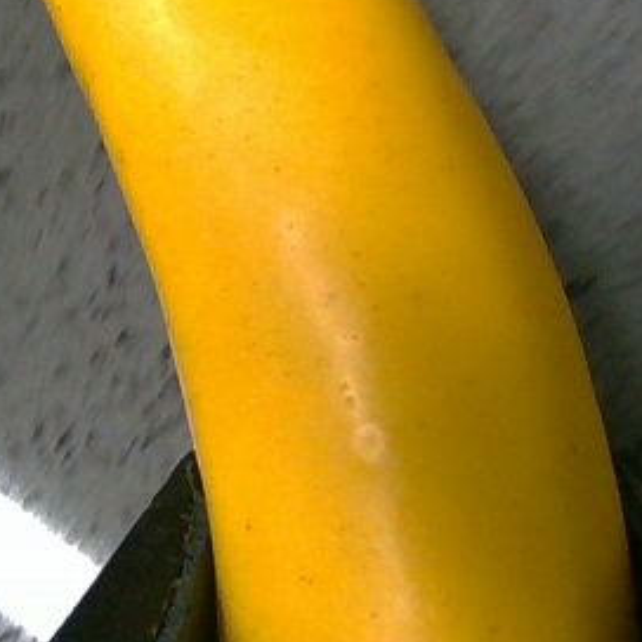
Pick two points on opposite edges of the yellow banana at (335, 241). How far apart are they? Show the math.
Real size ≈ 3.4 cm
Endpoints: (157, 287), (523, 194)
Size in pixels = √((523 − 157)² + (287 − 194)²) = 378 px
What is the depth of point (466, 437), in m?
0.072
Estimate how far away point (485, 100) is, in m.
0.140
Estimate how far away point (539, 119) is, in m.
0.139
